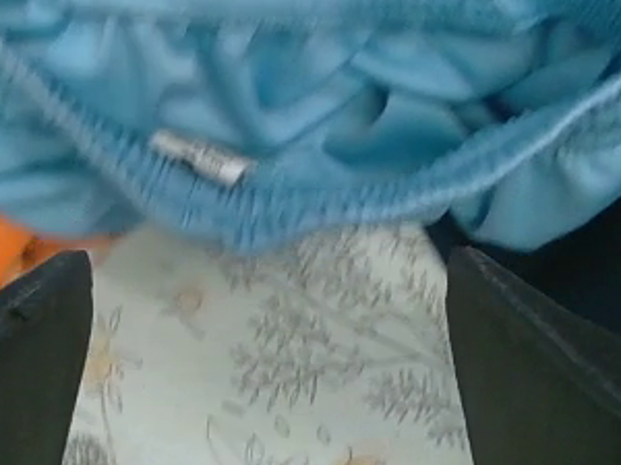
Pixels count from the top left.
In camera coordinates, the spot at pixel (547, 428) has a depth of 9.9 cm.
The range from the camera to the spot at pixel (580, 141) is 22.8 cm.
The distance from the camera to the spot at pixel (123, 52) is 20.3 cm.
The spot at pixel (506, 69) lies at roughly 25.8 cm from the camera.
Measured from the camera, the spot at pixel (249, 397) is 30.0 cm away.
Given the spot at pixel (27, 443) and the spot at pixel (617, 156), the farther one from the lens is the spot at pixel (617, 156).
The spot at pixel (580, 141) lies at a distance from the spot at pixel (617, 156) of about 1.5 cm.
